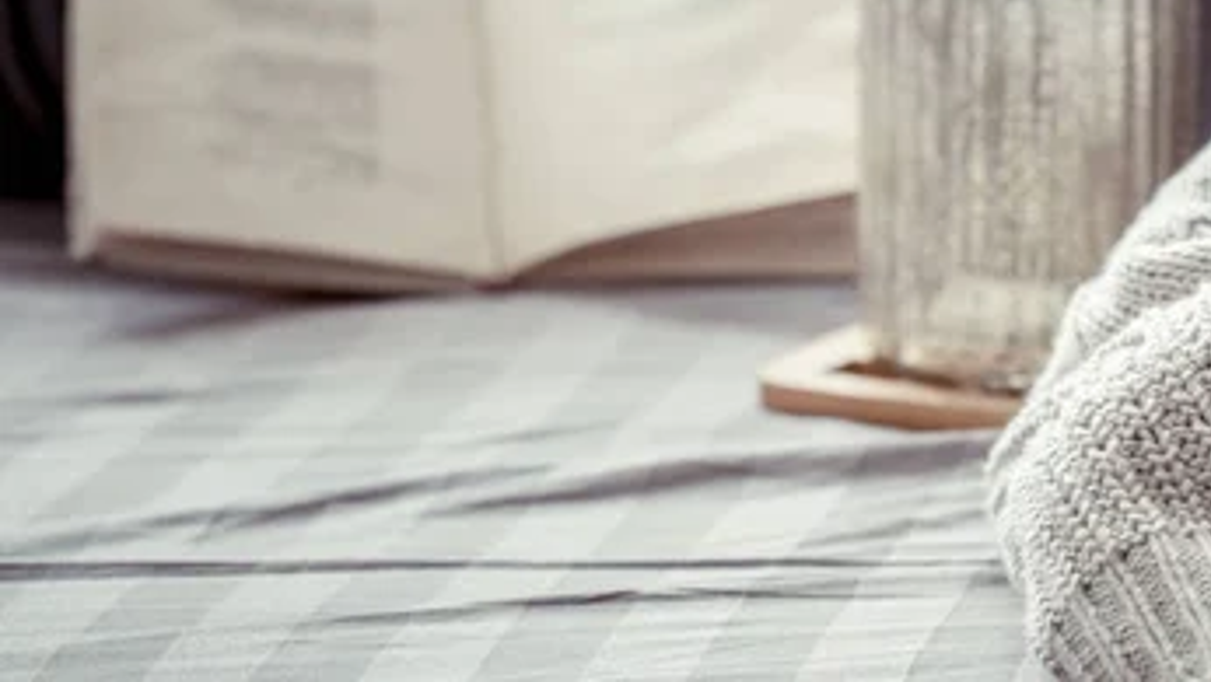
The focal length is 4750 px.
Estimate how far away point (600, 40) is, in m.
1.475
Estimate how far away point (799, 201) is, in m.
1.451
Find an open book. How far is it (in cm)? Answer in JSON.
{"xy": [470, 15], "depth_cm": 147.7}
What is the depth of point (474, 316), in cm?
141.5
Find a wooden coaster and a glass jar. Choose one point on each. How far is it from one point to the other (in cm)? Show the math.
Wooden coaster: at (873, 389), depth ≈ 131.9 cm
Glass jar: at (1016, 89), depth ≈ 132.6 cm
Gap across the image ≈ 9.3 cm
Depth gap = 132.6 − 131.9 = 0.7 cm
Distance = √(gap across the image² + depth gap²) = √(9.3² + 0.7²) = 9.3 cm
